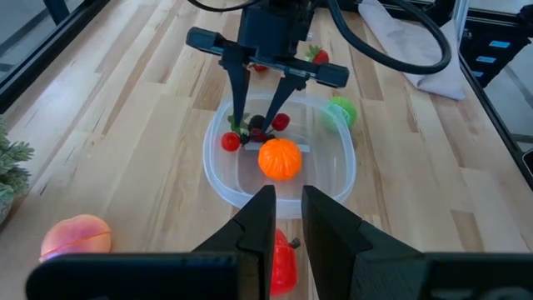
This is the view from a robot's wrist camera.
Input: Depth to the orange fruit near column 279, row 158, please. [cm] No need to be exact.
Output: The estimated depth of the orange fruit near column 279, row 158 from the camera is 31 centimetres.
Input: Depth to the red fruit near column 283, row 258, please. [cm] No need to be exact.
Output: The estimated depth of the red fruit near column 283, row 258 from the camera is 25 centimetres.
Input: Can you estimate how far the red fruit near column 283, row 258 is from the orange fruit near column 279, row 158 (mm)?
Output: From the orange fruit near column 279, row 158 to the red fruit near column 283, row 258 it is 111 millimetres.
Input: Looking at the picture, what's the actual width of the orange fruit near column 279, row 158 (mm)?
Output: The orange fruit near column 279, row 158 has a width of 51 millimetres.
